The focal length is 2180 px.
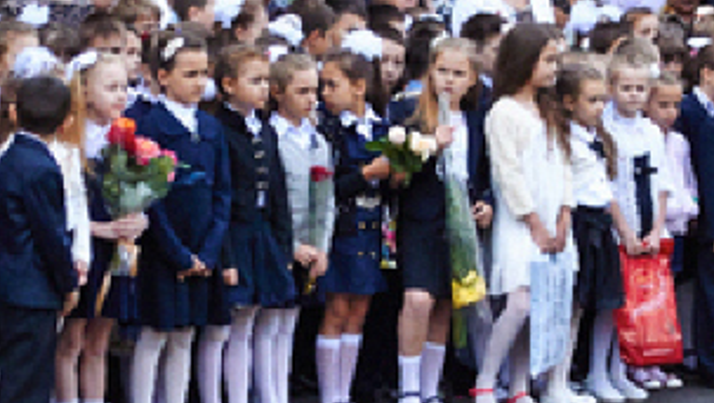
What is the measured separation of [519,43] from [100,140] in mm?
2392

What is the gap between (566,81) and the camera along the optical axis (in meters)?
11.1

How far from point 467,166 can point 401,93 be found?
654 millimetres

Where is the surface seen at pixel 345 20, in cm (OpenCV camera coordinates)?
(-6, -96, 1158)

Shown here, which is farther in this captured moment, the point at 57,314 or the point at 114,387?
the point at 114,387

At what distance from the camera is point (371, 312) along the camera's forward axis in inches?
447

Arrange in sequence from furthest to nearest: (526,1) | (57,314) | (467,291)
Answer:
(526,1) → (467,291) → (57,314)

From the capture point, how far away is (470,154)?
36.0 ft

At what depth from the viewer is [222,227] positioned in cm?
989

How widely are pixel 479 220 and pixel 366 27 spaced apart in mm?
1592

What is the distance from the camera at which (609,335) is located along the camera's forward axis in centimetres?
1158

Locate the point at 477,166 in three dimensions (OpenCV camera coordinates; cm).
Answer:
(61, -18, 1101)

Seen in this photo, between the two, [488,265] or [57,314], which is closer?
[57,314]

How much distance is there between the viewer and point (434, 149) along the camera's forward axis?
10511 millimetres

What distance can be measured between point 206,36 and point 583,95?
77.4 inches

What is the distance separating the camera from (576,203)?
36.8 feet

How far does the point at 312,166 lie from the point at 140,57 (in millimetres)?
977

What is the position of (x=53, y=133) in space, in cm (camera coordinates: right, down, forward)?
(-126, -28, 907)

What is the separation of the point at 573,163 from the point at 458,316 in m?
1.03

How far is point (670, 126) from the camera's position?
11991mm

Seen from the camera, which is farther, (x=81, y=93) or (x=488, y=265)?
(x=488, y=265)

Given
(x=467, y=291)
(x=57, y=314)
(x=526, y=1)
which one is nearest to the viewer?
(x=57, y=314)

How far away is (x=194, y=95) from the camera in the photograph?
993cm
